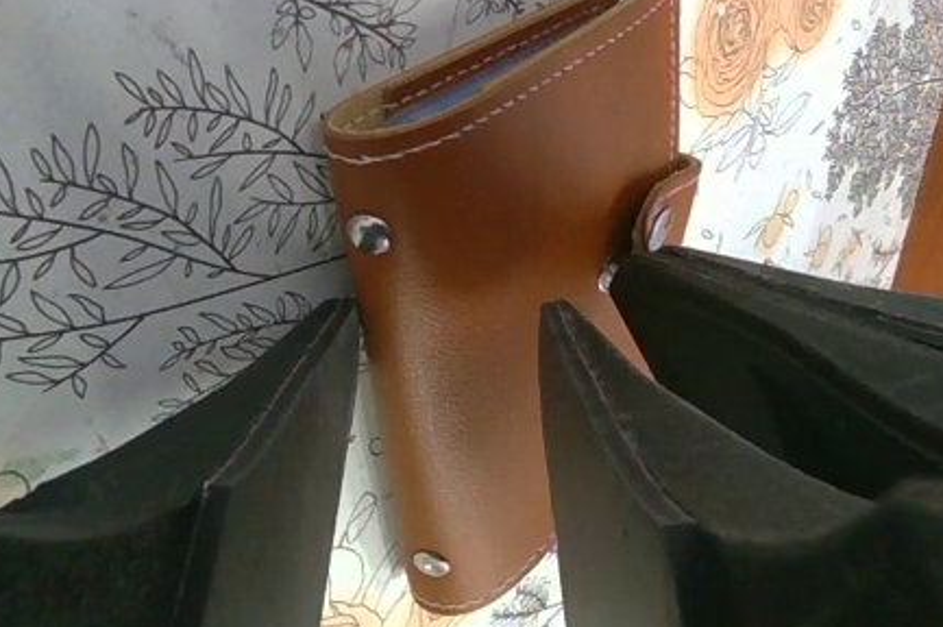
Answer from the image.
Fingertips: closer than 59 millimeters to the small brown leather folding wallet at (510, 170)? Yes
